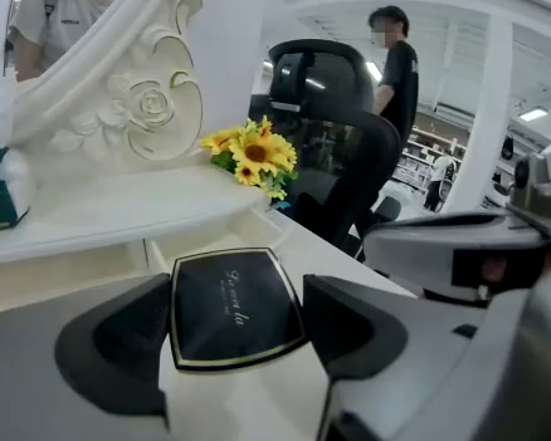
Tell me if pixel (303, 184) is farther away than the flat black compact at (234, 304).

yes

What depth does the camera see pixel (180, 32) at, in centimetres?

I'd estimate 15.3 centimetres.

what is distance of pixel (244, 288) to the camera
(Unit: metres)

Pixel (244, 288) sits about 0.105 metres away.

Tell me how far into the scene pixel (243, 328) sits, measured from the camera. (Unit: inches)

I'd estimate 3.7 inches.

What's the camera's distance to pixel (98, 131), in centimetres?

Depth: 15.1 centimetres.

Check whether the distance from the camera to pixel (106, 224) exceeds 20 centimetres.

no

